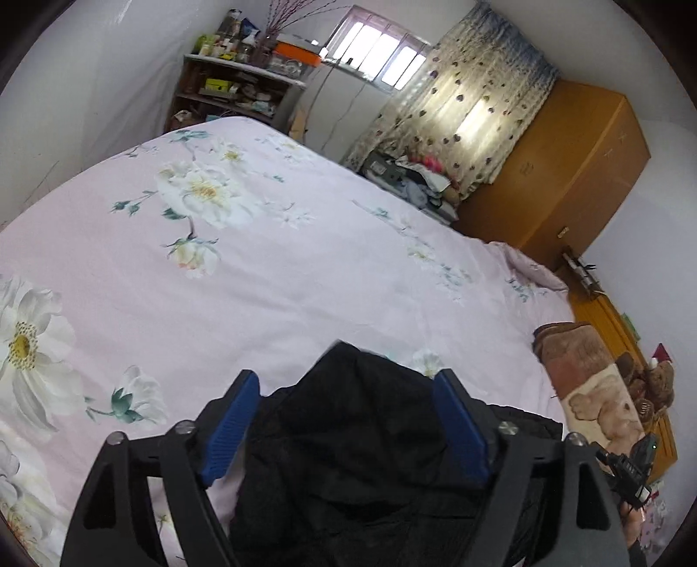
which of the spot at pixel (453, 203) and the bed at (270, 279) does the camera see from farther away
spot at pixel (453, 203)

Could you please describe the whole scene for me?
This is a bedroom seen from above a bed covered with a pale pink, floral sheet, with a dark piece of fabric lying on it. Around the bed are a cluttered shelf, a window with a patterned curtain, a wooden cabinet and a teddy bear. Black gripper parts with blue pads are visible in the foreground.

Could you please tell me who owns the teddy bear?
Sorry, the photo can't show that.

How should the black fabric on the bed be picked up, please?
Pinch a fold gently, then lift slowly.

